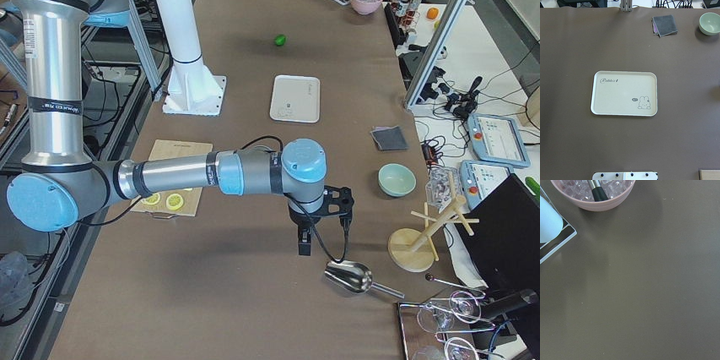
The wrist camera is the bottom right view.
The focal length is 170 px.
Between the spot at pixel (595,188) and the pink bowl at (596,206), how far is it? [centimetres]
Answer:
4.2 cm.
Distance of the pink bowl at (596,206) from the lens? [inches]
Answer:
15.4 in.
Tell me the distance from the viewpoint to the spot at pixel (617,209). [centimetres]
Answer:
47.0 cm.
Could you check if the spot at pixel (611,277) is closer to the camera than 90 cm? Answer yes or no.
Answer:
Yes.
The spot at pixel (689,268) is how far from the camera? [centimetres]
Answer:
44.4 cm.
